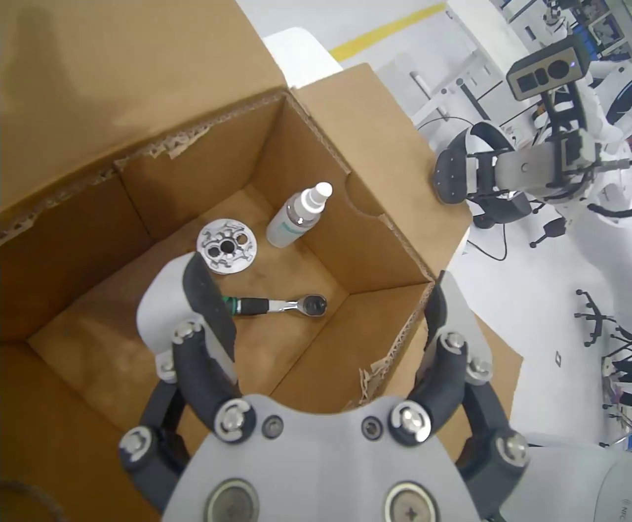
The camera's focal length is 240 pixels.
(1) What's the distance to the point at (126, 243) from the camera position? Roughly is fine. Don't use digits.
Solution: Twenty-one centimetres.
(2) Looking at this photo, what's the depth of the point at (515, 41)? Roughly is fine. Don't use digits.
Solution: One hundred twenty-seven centimetres.
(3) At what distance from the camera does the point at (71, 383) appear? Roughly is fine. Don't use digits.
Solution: Twenty centimetres.
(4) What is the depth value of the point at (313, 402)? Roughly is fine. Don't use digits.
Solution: Twenty-one centimetres.
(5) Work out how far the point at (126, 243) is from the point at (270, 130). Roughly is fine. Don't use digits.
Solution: Eighteen centimetres.
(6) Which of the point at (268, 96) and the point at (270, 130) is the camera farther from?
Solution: The point at (270, 130).
